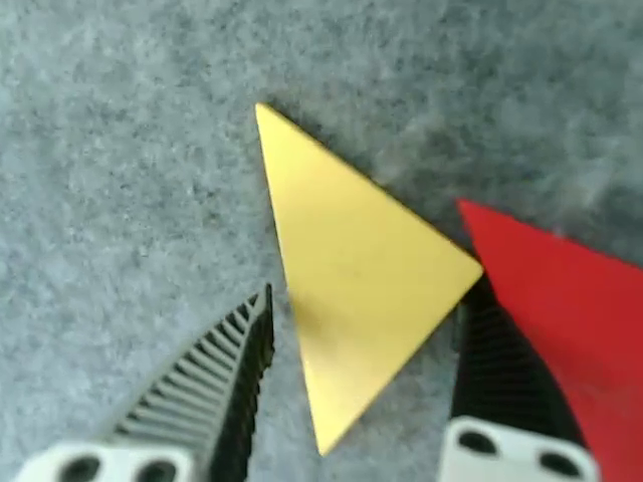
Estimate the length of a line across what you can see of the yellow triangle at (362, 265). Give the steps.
True span ≈ 4.5 cm
Opposite edges: (286, 280), (460, 247)
Span in the image = √((460 − 286)² + (280 − 247)²) = 177 px
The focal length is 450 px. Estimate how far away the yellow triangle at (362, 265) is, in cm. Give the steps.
Distance from the camera = focal length × true span ÷ span in the image = 450 × 4.5 ÷ 177 = 11.4 cm
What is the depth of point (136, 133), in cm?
12.5
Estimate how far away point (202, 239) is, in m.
0.127
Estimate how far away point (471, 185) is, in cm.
10.9
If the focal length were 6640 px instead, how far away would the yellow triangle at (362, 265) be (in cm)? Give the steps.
Distance from the camera = focal length × true span ÷ span in the image = 6640 × 4.5 ÷ 177 = 168.8 cm
